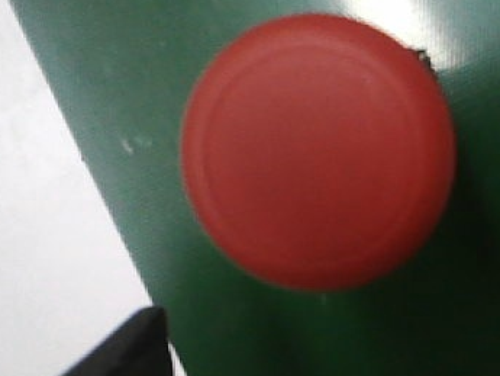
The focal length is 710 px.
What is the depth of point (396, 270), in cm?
17.0
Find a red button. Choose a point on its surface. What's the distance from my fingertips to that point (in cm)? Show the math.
Where the fingertips would meet: at (374, 356), depth ≈ 11.7 cm
Red button: at (318, 144), depth ≈ 9.7 cm
Ahead = object depth - fingertip depth = 9.7 - 11.7 = -2.0 cm
Right of the fingertips ≈ -0.8 cm
Down from the fingertips ≈ -3.4 cm
Straight-line distance = sqrt(ahead^2 + right^2 + down^2) = sqrt((-2.0)^2 + (-0.8)^2 + (-3.4)^2) = 4.0 cm
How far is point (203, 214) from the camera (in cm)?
10.1
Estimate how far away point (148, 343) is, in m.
0.100
